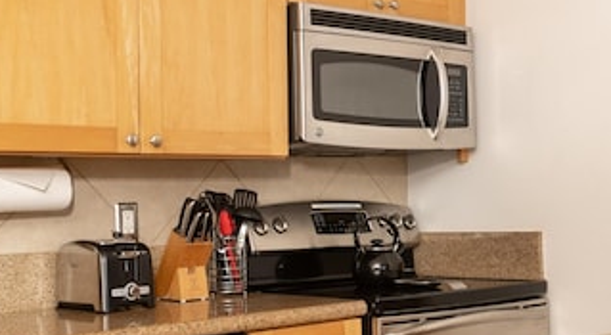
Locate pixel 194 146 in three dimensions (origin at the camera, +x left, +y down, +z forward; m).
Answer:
(0.30, -0.06, 2.92)

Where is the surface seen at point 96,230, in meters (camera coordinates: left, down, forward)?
(0.59, 0.18, 3.09)

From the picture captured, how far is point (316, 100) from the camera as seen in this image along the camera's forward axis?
10.4 ft

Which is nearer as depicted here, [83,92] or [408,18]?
[83,92]

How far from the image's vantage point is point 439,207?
376 cm

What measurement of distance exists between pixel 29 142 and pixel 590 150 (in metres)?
1.67

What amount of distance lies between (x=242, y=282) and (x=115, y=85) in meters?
0.77

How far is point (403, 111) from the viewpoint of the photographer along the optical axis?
3.39m

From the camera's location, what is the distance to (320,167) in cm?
365

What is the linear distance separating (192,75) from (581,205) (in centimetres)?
127

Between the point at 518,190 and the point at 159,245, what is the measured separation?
1168mm

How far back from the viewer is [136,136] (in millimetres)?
2798

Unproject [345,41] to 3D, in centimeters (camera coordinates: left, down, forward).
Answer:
(-12, -38, 323)

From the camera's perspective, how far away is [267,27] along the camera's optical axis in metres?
3.10

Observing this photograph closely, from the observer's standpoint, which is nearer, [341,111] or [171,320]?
[171,320]

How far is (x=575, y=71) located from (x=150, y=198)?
1.37 m

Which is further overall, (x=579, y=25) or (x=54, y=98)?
(x=579, y=25)

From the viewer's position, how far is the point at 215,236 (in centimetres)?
317

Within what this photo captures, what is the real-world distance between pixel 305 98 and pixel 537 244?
0.91m

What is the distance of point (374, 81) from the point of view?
331cm

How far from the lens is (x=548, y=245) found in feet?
11.1
